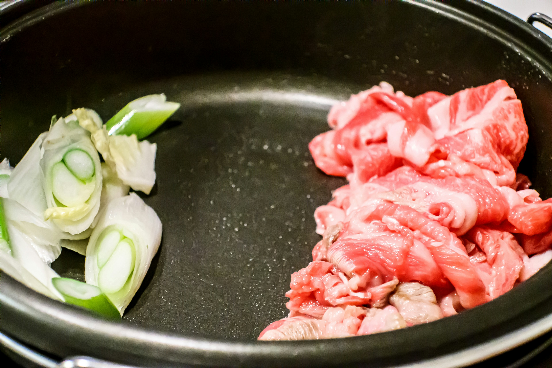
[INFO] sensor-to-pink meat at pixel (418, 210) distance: 0.274 m
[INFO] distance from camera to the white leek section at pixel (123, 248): 0.288 m
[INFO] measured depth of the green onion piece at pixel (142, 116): 0.359 m
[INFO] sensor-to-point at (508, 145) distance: 0.299 m
